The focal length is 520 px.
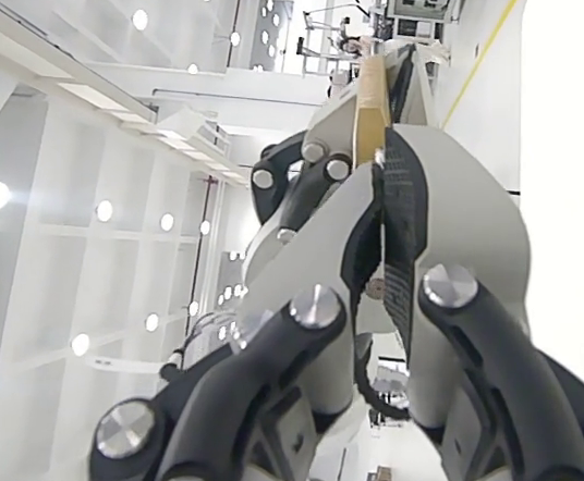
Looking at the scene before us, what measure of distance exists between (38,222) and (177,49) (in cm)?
283.1

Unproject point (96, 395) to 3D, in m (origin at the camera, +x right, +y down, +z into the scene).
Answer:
(-1.996, 1.568, 5.841)

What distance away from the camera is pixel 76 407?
18.320 ft

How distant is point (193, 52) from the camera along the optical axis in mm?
6738

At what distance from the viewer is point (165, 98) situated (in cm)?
552.9

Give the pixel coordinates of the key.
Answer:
[378, 233]

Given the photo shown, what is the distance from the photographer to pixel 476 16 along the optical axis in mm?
4238

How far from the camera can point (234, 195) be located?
7.383 metres

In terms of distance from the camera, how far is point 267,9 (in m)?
6.824

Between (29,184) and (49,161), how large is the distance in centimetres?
36.6

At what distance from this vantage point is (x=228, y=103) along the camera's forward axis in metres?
5.576

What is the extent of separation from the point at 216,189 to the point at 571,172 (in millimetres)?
7063

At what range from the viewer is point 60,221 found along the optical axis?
519.1cm

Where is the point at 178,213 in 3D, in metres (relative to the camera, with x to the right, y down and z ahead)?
(-1.447, -0.398, 6.994)
